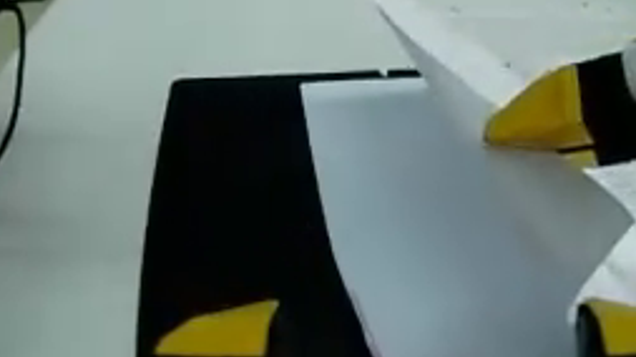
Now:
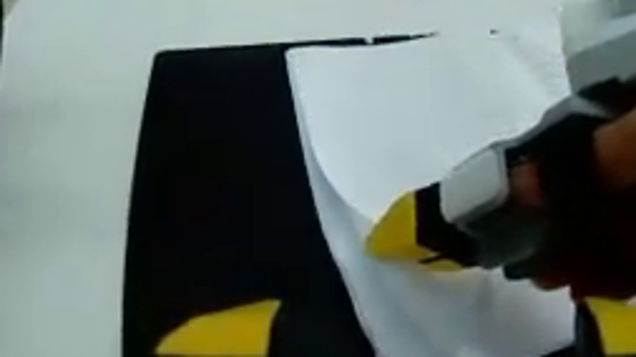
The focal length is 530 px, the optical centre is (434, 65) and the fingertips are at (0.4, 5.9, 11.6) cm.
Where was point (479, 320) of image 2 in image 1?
[486, 349]
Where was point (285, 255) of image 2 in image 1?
[297, 284]
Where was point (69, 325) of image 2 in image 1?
[84, 341]
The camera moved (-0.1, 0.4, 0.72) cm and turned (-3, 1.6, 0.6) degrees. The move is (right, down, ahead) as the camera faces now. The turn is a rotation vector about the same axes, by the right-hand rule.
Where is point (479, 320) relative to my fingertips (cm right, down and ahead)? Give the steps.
Match in image 1: (486, 349)
Lens distortion: too large to triangulate
Estimated depth ≈ 23.5 cm
Right of the camera ≈ 2.2 cm
Down from the camera ≈ 12.4 cm
From the fingertips = (right, down, depth) - fingertips = (2.2, 12.4, 23.5) - (0.4, 5.9, 11.6) = (1.8, 6.5, 11.9) cm
Between the fingers? no
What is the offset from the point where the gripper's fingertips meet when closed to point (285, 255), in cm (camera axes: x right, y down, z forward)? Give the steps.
Match in image 1: (297, 284)
Lens distortion: too large to triangulate
Estimated depth ≈ 25.7 cm
Right of the camera ≈ -7.8 cm
Down from the camera ≈ 9.9 cm
From the fingertips = (right, down, depth) - fingertips = (-7.8, 9.9, 25.7) - (0.4, 5.9, 11.6) = (-8.2, 4.0, 14.1) cm
Between the fingers? no
